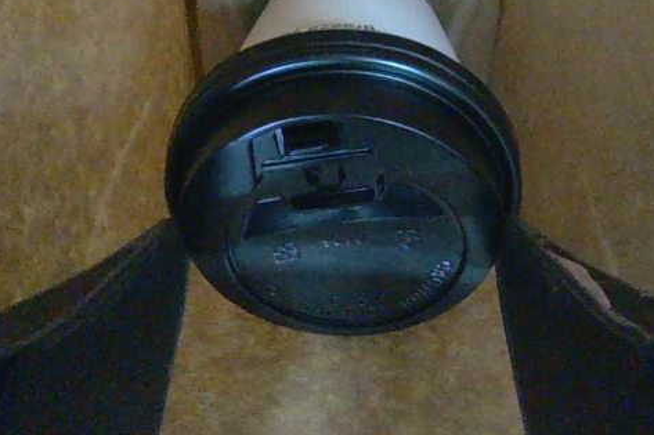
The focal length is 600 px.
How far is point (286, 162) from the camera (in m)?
0.119
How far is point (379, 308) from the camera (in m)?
0.140
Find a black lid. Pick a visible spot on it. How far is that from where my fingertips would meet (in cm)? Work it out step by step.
Where the fingertips would meet: pixel (341, 225), depth ≈ 14.9 cm
Black lid: pixel (342, 170), depth ≈ 12.2 cm
Forward = object depth − fingertip depth = 12.2 − 14.9 = -2.7 cm
Right of the fingertips ≈ 0.0 cm
Down from the fingertips ≈ -1.5 cm
Straight-line distance = √(forward² + right² + down²) = √((-2.7)² + 0.0² + (-1.5)²) = 3.1 cm
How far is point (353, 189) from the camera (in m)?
0.125
